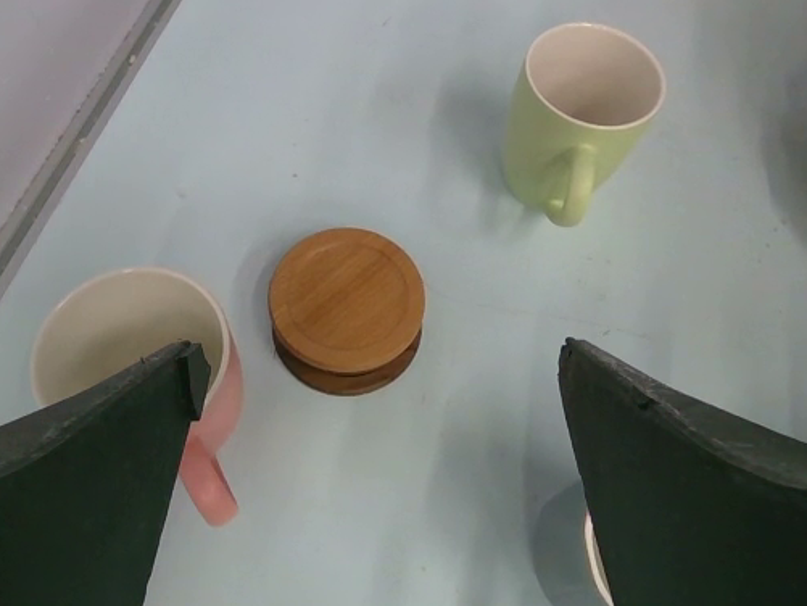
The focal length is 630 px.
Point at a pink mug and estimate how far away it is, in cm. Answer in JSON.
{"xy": [126, 313], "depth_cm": 29.7}
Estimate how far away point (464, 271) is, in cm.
40.9
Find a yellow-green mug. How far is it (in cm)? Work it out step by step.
Location: (588, 99)
Edge pixels: (517, 199), (623, 32)
Apparent span = √((623 − 517)² + (199 − 32)²) = 198 px
Actual span ≈ 11.8 cm
Depth = focal length × actual span ÷ apparent span = 630 × 11.8 ÷ 198 = 37.5 cm
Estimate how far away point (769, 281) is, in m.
0.418
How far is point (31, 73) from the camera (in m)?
0.448
